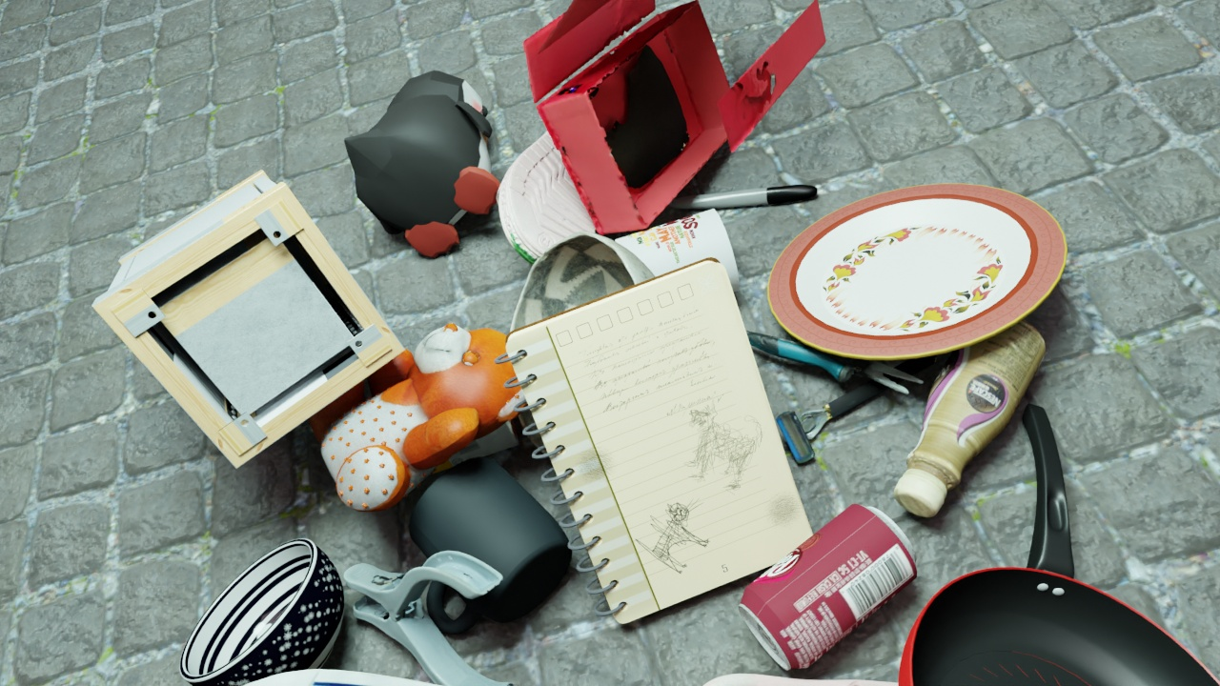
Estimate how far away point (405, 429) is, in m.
0.615
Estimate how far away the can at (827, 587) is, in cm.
59.1
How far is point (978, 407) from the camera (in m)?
0.613
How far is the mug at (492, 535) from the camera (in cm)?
64.3
